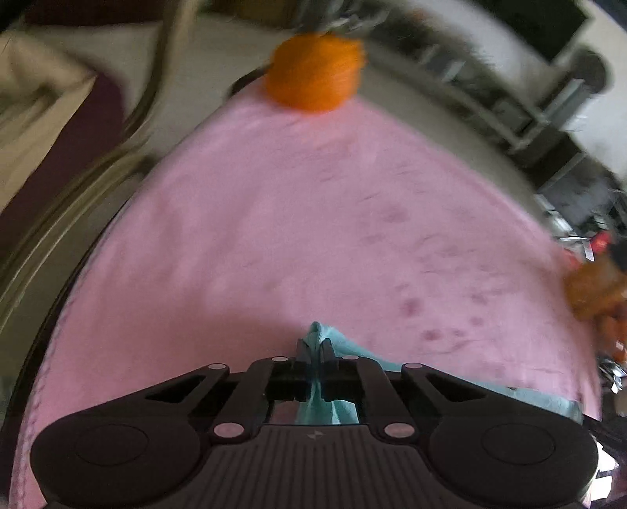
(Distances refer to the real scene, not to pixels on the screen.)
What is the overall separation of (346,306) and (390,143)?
0.757 feet

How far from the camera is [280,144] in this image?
24.6 centimetres

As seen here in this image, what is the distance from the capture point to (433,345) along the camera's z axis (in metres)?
0.205

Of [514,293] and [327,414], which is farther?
[514,293]

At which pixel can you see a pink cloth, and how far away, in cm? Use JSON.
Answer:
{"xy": [294, 234], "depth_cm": 20.4}

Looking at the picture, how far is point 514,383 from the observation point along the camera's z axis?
0.220 meters

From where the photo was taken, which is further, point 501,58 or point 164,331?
point 501,58

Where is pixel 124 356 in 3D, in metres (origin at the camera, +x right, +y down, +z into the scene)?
(-0.102, 0.043, 0.127)

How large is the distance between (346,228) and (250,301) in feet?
0.322

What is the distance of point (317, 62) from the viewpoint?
0.721 ft

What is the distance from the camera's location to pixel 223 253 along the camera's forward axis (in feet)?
0.582

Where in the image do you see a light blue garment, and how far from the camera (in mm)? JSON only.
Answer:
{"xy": [392, 362], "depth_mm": 185}

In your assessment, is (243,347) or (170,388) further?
(243,347)

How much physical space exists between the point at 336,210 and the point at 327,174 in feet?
0.137

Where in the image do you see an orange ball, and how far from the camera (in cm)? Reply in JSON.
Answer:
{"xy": [316, 73], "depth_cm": 22.6}

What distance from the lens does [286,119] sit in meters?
0.269

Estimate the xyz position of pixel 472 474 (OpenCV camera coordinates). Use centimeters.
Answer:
(3.1, 3.9, 4.1)

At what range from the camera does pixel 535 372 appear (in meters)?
0.243

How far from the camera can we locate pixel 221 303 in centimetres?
16.2

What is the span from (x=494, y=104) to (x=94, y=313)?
7.663ft
